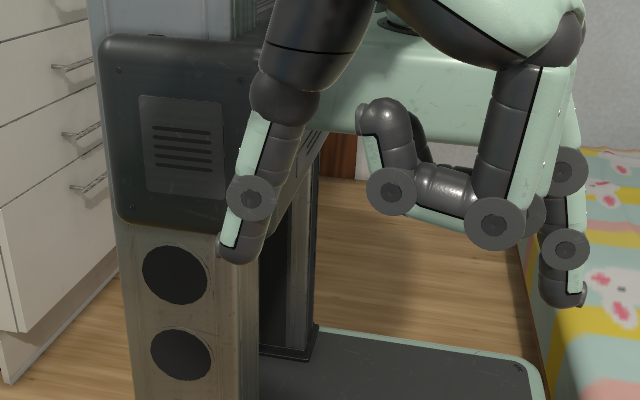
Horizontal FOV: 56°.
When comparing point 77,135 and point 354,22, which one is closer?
point 354,22

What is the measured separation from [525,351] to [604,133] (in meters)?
1.055

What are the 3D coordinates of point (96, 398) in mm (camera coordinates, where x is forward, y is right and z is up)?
(1278, -477, -424)

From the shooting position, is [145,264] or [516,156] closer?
[516,156]

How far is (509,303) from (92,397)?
42.90 inches

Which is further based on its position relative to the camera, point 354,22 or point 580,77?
point 580,77

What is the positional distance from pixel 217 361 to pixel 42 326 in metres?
0.966

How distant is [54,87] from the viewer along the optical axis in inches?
48.19

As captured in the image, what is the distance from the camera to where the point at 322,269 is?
178.1cm

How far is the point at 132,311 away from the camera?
0.597 metres

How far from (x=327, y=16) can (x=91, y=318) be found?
4.979 ft

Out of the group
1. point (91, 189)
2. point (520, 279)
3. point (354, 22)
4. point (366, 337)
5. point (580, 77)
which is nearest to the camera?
point (354, 22)

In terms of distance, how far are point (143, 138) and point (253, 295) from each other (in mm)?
220

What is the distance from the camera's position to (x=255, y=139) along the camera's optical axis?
0.190 m

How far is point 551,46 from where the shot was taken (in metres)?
0.132

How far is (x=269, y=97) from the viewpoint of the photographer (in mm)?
182

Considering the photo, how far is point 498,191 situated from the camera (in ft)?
0.488

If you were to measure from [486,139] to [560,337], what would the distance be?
111.5cm

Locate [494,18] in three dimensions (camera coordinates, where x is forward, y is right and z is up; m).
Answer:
(0.125, 0.036, 0.038)

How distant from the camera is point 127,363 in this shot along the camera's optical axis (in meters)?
1.380

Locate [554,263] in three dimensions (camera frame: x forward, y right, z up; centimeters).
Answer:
(18.8, 7.4, -2.0)

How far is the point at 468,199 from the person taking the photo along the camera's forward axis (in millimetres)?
153

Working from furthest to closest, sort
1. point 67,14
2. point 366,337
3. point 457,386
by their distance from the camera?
point 67,14
point 366,337
point 457,386
